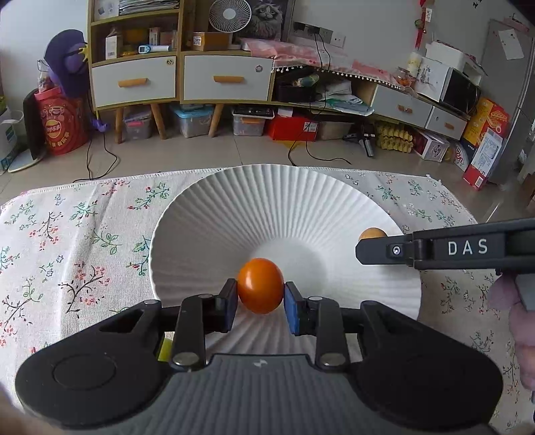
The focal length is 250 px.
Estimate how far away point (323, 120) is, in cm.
111.0
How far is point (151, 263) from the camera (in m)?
0.147
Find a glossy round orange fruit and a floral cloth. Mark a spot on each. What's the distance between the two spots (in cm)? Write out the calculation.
Glossy round orange fruit: pixel (260, 283), depth ≈ 14.0 cm
Floral cloth: pixel (75, 245), depth ≈ 19.5 cm
Offset across the image ≈ 18.2 cm
Depth offset = 19.5 - 14.0 = 5.5 cm
Distance = √(offset across the image² + depth offset²) = √(18.2² + 5.5²) = 19.0 cm
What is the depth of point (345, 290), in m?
0.188
